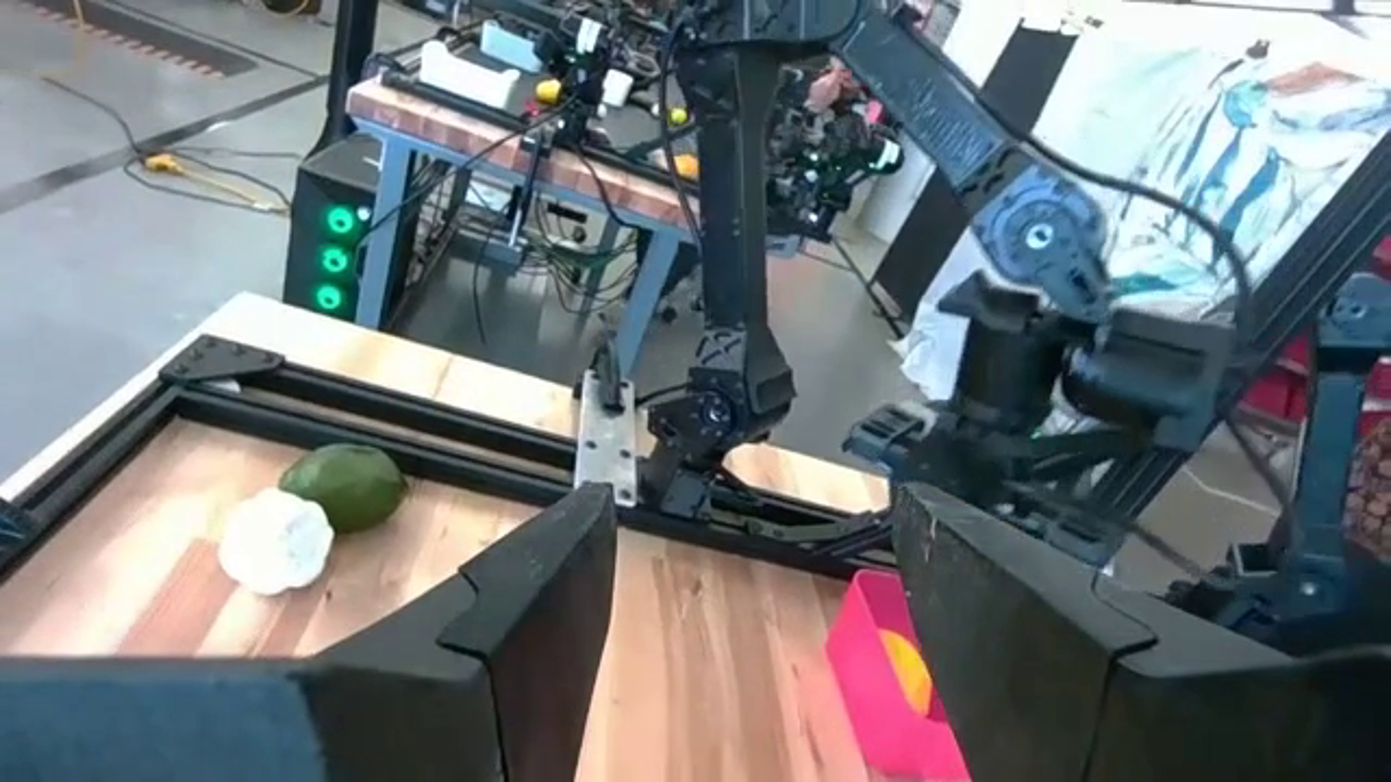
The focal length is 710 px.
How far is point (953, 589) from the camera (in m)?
0.085
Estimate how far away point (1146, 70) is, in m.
2.837
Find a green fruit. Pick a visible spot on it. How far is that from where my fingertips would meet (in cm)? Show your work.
Where the fingertips would meet: at (765, 520), depth ≈ 11.0 cm
Green fruit: at (344, 476), depth ≈ 44.1 cm
Forward = object depth − fingertip depth = 44.1 − 11.0 = 33.1 cm
Right of the fingertips ≈ -23.4 cm
Down from the fingertips ≈ 3.1 cm
Distance = √(forward² + right² + down²) = √(33.1² + (-23.4)² + 3.1²) = 40.7 cm
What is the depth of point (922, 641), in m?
0.095
